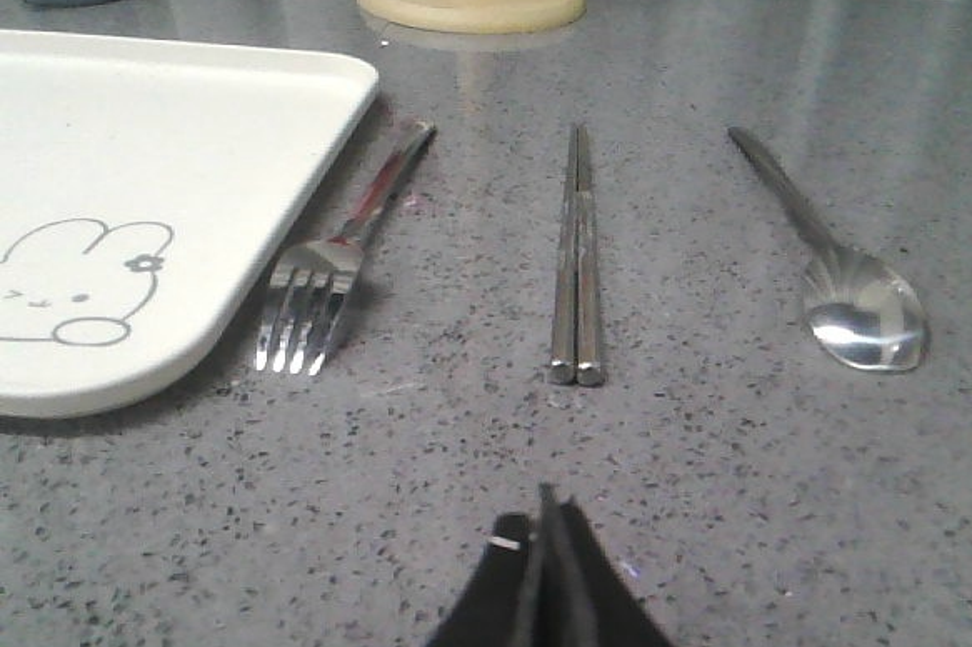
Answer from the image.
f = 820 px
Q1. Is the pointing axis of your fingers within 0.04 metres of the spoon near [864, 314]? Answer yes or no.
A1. no

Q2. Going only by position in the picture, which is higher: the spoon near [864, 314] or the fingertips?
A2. the spoon near [864, 314]

